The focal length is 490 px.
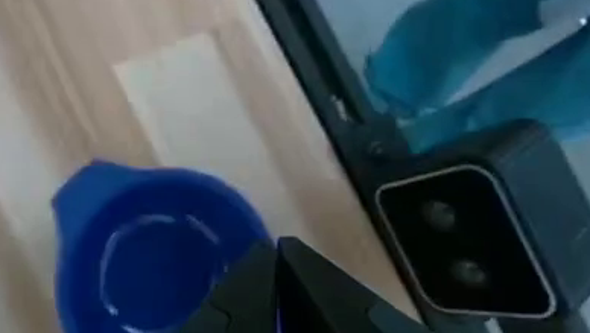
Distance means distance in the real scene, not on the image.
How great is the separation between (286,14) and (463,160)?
0.074 m

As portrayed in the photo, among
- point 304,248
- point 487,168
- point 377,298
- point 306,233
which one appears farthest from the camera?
point 306,233

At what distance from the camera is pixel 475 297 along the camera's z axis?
148 mm

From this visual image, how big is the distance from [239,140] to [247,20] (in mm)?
40

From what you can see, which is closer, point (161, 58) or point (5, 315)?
point (5, 315)

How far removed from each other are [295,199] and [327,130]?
26 millimetres

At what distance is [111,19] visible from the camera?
0.141 m

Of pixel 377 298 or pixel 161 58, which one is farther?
pixel 161 58

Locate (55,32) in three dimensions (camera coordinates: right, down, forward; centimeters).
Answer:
(-6.8, -3.8, 13.3)

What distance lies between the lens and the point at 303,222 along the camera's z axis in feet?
0.511

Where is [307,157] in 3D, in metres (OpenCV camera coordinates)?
(0.004, -0.003, 0.161)

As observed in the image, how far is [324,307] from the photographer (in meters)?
0.073

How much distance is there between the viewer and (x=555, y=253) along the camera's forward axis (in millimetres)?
127

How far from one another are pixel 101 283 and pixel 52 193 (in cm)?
2.8

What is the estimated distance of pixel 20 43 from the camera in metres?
0.129

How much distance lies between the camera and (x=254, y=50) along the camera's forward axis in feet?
0.523

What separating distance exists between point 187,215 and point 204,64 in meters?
0.050

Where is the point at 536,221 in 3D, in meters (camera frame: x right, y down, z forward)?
(0.057, 0.013, 0.126)

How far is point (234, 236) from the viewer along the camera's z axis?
0.432ft

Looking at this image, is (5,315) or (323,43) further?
(323,43)

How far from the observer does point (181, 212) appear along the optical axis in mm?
128

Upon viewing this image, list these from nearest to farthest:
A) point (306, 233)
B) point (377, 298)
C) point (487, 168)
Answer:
1. point (377, 298)
2. point (487, 168)
3. point (306, 233)

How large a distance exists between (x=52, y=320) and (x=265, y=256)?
0.220ft
